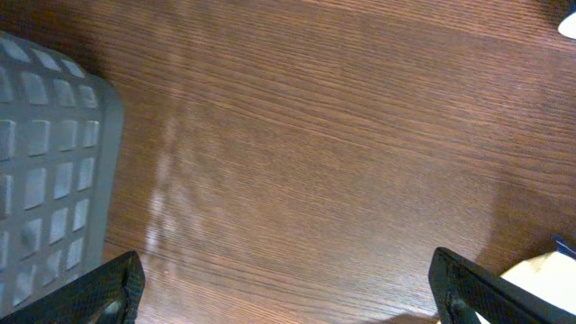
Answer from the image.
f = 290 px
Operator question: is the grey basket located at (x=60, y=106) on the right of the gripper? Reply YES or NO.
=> NO
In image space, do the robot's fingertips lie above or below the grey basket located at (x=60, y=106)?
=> below
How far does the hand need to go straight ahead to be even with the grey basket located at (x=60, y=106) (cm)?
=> ~12.4cm
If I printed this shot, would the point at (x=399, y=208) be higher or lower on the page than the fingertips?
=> higher
